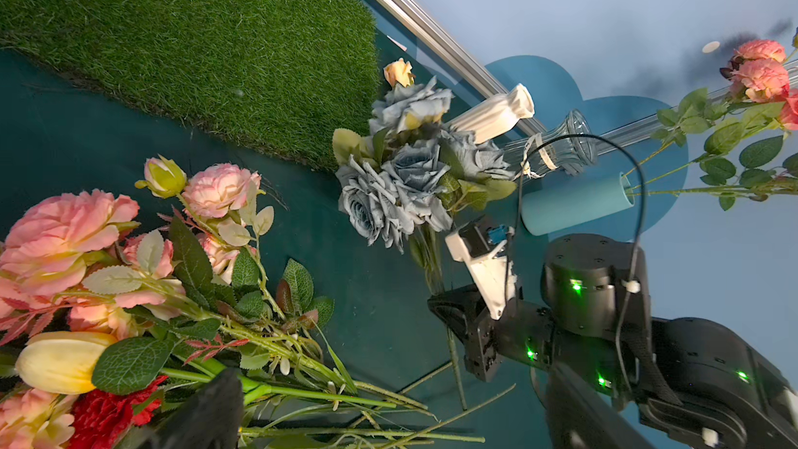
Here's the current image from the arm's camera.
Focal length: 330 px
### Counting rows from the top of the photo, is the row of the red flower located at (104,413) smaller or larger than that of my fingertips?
larger

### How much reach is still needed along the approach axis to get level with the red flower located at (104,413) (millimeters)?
58

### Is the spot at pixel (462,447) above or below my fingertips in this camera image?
below

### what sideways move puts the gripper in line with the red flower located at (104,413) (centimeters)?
left: 17.9

